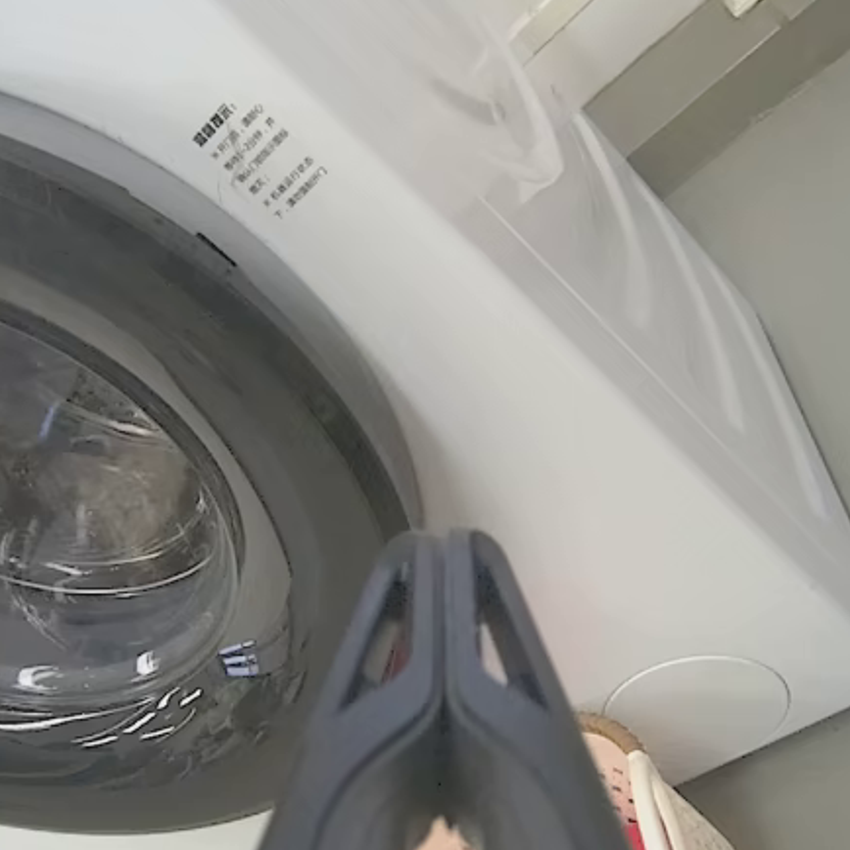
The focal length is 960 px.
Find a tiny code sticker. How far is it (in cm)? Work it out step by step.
Location: (243, 138)
Opposite edges: (214, 110), (304, 200)
Apparent span = √((304 − 214)² + (200 − 110)²) = 127 px
Actual span ≈ 4.5 cm
Depth = focal length × actual span / apparent span = 960 × 4.5 / 127 = 34.0 cm
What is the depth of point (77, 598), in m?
0.538
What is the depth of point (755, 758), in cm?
55.3
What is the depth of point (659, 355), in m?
0.469
